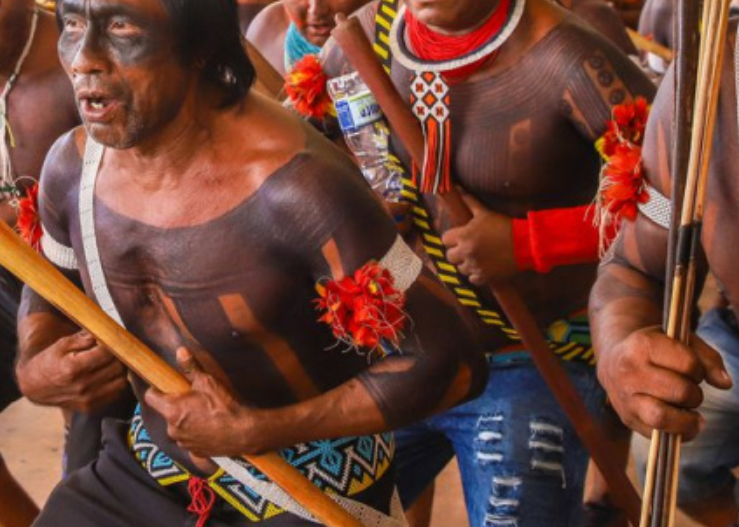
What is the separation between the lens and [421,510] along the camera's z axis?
3.51 metres

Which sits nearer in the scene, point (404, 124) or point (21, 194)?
point (404, 124)

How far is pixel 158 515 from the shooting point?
233cm

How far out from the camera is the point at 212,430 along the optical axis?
200cm

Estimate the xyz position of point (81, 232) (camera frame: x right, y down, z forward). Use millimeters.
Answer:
(-550, -58, 2298)

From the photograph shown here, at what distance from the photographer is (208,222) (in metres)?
2.14

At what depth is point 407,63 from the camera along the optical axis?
2931mm

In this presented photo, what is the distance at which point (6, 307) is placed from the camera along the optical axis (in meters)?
3.65

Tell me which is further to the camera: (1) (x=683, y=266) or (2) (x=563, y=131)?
(2) (x=563, y=131)

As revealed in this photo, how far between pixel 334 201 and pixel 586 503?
7.97ft

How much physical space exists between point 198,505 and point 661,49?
4948 millimetres

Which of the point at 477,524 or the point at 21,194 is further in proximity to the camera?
the point at 21,194

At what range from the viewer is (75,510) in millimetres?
2377

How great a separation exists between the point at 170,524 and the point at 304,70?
4.53 feet

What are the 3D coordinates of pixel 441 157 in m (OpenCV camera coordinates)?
(0.17, -0.25, 2.90)

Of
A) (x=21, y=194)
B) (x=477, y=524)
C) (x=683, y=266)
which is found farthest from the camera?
(x=21, y=194)

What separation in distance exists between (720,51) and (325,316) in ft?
2.46

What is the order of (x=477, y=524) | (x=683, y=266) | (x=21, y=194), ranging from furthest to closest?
(x=21, y=194) → (x=477, y=524) → (x=683, y=266)

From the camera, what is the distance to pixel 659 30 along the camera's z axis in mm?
7372

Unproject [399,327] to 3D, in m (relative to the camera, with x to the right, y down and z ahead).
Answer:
(0.05, 0.11, 2.07)

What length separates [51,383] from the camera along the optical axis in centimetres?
227

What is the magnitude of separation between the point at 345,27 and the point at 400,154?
35 centimetres

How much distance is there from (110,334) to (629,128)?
122 cm
